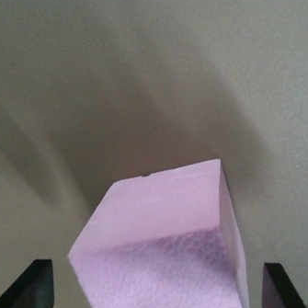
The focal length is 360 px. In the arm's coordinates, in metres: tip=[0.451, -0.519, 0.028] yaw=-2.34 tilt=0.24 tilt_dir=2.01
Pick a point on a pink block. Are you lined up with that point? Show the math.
Pink block: at (164, 276)
Going straight down, the gripper lands at: (158, 280)
Error right in the image: about 0.008 m
Error up in the image: about 0.029 m
Image right, in the arm's axes = (cos(yaw), sin(yaw)) = (cos(-2.34), sin(-2.34)) = (-0.696, -0.718)
Image up, in the arm's axes = (-sin(yaw), cos(yaw)) = (0.718, -0.696)
Move = error right * image right + error up * image up = 0.008 * (-0.696, -0.718) + 0.029 * (0.718, -0.696) = (0.015, -0.026) m
New position = tip + move = (0.451, -0.519) + (0.015, -0.026) = (0.466, -0.545) m
Length of the move = sqrt(0.015^2 + (-0.026)^2) = 0.030 m
Lined up (within 0.02 m)? 0.030 >= 0.02, so no
